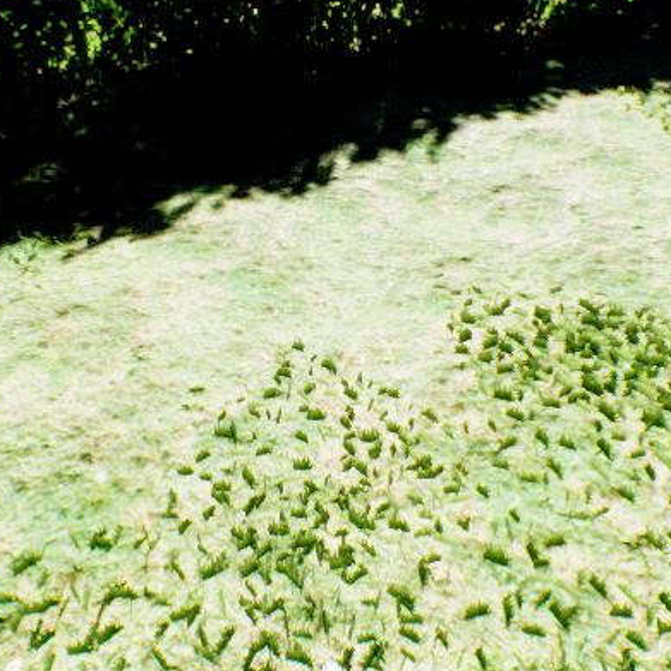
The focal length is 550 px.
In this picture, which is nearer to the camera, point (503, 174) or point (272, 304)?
point (272, 304)

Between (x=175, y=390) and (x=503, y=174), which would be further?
(x=503, y=174)

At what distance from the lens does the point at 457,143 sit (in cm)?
585

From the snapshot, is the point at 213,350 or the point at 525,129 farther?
the point at 525,129

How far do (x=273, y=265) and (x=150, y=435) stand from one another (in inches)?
68.9

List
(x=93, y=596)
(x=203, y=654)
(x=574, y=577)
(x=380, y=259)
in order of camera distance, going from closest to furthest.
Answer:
1. (x=203, y=654)
2. (x=93, y=596)
3. (x=574, y=577)
4. (x=380, y=259)

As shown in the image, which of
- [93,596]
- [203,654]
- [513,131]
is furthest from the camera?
[513,131]

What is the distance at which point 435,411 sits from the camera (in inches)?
129

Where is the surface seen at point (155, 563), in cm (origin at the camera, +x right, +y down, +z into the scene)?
(-79, 97, 250)

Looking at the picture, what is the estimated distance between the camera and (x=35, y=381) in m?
3.19

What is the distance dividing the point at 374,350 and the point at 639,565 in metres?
1.69

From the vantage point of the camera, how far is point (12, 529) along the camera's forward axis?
2.56m

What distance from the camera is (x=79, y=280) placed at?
388 centimetres

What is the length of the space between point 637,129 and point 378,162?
319 centimetres

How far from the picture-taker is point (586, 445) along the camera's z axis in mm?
3183

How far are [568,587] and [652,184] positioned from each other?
427 centimetres

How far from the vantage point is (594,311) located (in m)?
4.03

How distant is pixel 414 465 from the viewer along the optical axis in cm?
297

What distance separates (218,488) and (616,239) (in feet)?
12.8

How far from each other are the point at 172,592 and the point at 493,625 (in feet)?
4.29

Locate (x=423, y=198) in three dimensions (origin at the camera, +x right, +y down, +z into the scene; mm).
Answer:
(842, -1357, 5259)

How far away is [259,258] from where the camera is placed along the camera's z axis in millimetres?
4273

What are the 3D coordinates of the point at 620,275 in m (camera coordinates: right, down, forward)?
(2.23, -0.50, 4.44)
